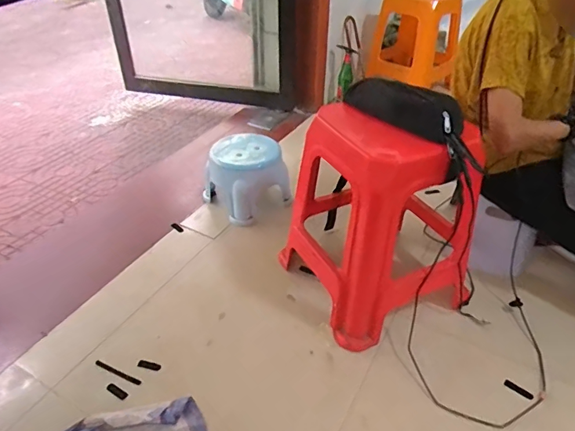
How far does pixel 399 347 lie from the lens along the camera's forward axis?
1052 mm

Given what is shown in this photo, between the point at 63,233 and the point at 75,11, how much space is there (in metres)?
1.723

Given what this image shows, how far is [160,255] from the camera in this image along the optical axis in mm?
1276

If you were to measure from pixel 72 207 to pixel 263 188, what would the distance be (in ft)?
2.006

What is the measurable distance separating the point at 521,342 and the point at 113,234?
113.4 cm

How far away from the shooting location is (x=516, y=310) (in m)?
1.149

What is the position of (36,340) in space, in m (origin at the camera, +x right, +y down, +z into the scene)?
(-0.600, 0.298, 1.072)

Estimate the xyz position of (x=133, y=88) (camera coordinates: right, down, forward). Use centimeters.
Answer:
(-70.0, -57.6, 204.3)

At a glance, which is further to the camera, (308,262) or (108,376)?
(308,262)

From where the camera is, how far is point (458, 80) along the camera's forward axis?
45.01 inches

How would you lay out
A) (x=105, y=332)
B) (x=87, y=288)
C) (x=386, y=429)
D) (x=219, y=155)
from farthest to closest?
(x=219, y=155)
(x=87, y=288)
(x=105, y=332)
(x=386, y=429)

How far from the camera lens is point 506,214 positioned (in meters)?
1.193

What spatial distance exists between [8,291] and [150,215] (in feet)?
1.442

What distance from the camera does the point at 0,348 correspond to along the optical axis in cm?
103.3

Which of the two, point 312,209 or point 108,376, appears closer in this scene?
point 108,376

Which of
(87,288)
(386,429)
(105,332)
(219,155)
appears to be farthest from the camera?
(219,155)

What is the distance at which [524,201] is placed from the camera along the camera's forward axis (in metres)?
1.174

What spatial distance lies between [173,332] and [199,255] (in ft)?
0.882

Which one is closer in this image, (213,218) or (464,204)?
(464,204)

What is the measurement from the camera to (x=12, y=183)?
1.508m

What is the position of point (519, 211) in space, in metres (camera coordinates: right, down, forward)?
(0.614, -0.011, 1.186)

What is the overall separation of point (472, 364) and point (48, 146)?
1.547m

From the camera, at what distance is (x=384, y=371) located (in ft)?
3.300
